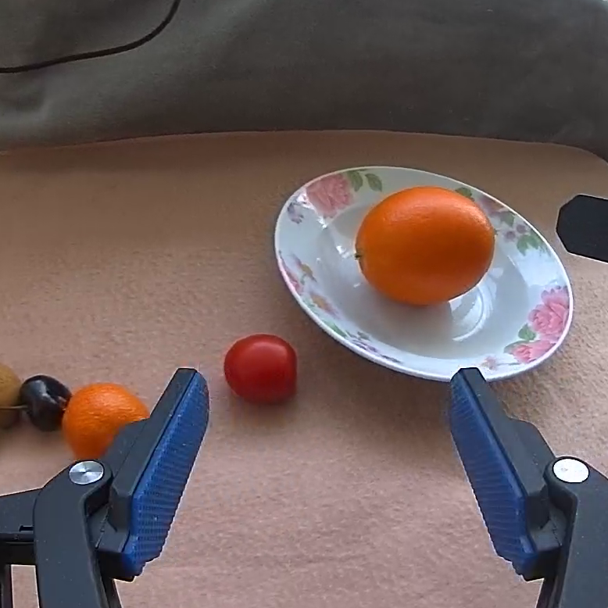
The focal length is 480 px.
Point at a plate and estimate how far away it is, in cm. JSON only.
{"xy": [549, 316], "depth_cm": 25.1}
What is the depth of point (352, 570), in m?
0.16
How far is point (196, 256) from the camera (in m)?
0.28
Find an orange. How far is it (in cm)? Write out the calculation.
Position in the image: (426, 244)
Opposite edges: (363, 276), (485, 215)
Size in the image = sqrt((485 - 363)**2 + (276 - 215)**2) = 136 px
Actual size ~ 7.4 cm
Distance from the camera = focal length * actual size / size in the image = 480 * 7.4 / 136 = 26.1 cm
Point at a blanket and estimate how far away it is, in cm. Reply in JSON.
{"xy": [323, 555], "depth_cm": 16.0}
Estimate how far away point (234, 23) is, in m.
0.29
